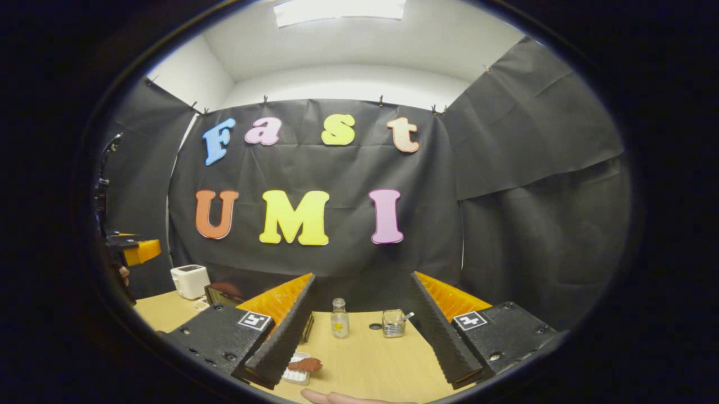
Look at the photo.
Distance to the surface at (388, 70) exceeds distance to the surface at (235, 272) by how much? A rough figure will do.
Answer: My estimate is 79 cm.
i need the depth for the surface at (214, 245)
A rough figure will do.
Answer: 73 cm, roughly.
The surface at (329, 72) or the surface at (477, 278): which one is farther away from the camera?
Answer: The surface at (329, 72) sits farther back.
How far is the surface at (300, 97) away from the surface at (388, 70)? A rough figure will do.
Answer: approx 119 cm
